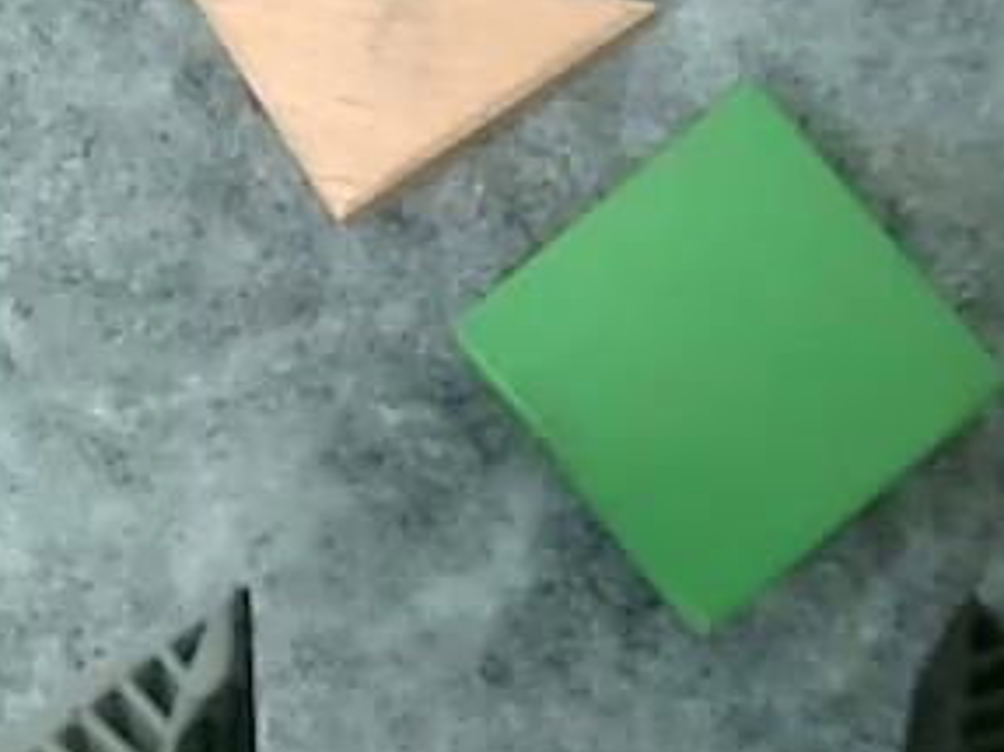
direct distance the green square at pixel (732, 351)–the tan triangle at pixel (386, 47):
4 cm
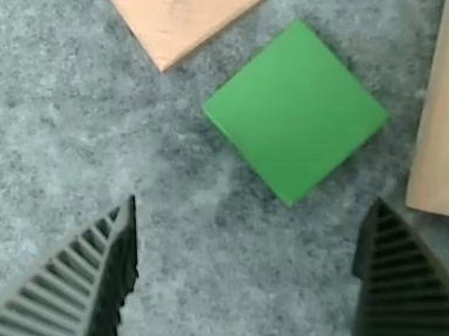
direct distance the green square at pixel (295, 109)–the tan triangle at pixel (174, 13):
4 cm
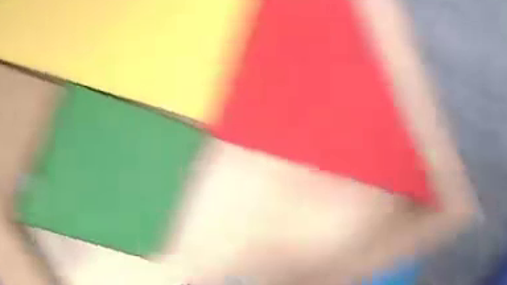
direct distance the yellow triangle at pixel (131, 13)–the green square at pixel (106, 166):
4 cm
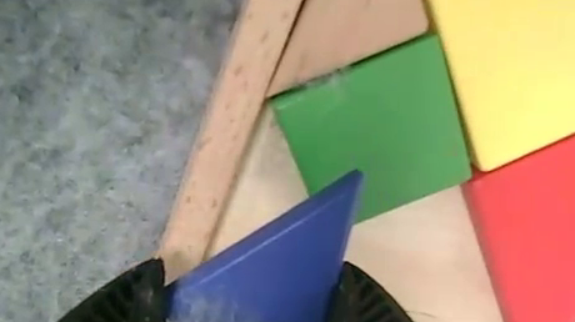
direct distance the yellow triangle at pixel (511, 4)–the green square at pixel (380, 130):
3 cm
